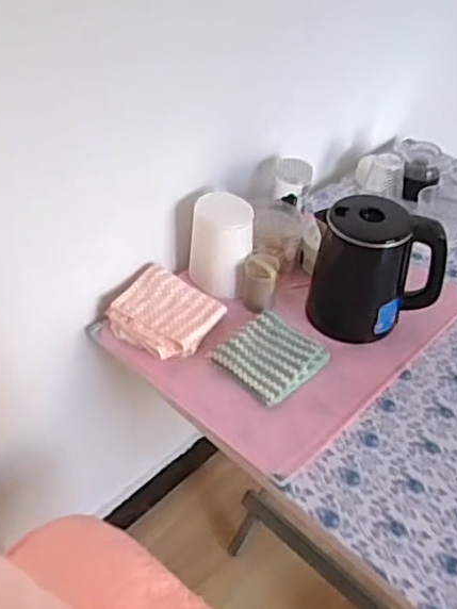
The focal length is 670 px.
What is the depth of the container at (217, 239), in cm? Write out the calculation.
Opposite edges: (225, 191), (216, 299)
Real size ≈ 16.1 cm
Apparent size = √((225 - 216)² + (299 - 191)²) = 108 px
Depth = focal length · real size / apparent size = 670 · 16.1 / 108 = 99.9 cm
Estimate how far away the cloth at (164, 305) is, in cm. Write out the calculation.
Opposite edges: (113, 298), (197, 350)
Real size ≈ 13.7 cm
Apparent size = √((197 - 113)² + (350 - 298)²) = 99 px
Depth = focal length · real size / apparent size = 670 · 13.7 / 99 = 92.7 cm
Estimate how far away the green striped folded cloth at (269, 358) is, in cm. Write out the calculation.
Opposite edges: (239, 328), (305, 383)
Real size ≈ 11.6 cm
Apparent size = √((305 - 239)² + (383 - 328)²) = 86 px
Depth = focal length · real size / apparent size = 670 · 11.6 / 86 = 90.4 cm
